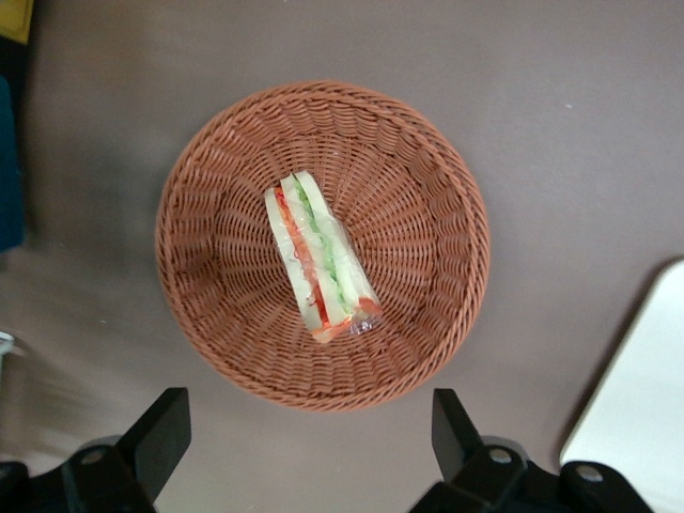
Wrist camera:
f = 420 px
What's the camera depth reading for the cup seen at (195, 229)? This photo doesn't show any cup.
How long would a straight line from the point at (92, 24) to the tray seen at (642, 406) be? 0.651 m
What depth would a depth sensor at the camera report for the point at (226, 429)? 0.476 m
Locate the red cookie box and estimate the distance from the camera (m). I can't see the red cookie box here.
